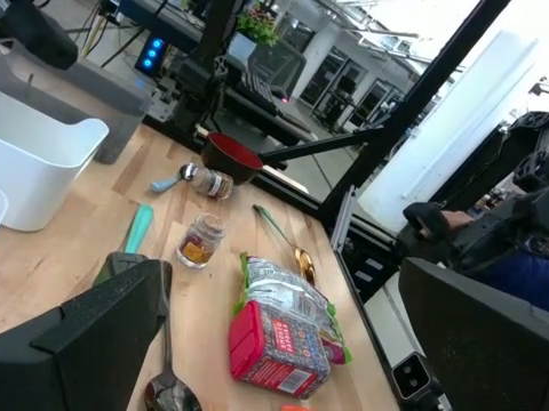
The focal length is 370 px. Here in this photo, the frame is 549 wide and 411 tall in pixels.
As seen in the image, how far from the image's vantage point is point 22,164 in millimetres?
281

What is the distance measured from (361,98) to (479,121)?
1.07 metres

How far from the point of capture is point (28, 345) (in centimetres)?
5.7

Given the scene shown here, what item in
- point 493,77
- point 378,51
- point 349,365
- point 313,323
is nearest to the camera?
point 313,323

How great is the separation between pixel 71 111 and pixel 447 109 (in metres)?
3.76

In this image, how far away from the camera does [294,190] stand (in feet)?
2.79

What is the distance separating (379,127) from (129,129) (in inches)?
19.30

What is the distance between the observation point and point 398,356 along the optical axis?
53.8 centimetres

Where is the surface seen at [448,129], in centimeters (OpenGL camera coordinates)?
(162.1, 71.1, -358.0)

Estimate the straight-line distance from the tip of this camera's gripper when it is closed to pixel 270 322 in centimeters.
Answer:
25.6

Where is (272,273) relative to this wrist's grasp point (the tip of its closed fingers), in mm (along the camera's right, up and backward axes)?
(-5, -60, -325)

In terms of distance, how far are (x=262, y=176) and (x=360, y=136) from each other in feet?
0.72

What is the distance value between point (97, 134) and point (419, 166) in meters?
3.80

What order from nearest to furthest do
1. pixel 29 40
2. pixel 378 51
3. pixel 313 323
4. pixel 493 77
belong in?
pixel 29 40
pixel 313 323
pixel 493 77
pixel 378 51

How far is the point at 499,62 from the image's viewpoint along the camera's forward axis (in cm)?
329.7

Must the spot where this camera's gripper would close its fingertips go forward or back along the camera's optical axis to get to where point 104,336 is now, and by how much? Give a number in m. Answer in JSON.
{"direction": "back", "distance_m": 0.039}

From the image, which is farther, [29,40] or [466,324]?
[29,40]

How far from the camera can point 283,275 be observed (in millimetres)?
437

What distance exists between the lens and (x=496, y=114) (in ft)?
11.51

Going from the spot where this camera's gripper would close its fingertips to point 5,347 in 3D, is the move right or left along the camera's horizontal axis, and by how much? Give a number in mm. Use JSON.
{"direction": "left", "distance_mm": 45}

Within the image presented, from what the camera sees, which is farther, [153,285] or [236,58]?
[236,58]

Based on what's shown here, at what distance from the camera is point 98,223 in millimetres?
391

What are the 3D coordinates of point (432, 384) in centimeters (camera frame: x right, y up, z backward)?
(17.8, -20.2, -42.7)

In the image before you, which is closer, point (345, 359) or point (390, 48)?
point (345, 359)

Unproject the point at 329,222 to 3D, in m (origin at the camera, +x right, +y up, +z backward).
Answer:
(0.120, -0.037, -0.830)

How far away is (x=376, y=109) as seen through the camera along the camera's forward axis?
148.92 inches

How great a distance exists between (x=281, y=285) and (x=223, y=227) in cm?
9.3
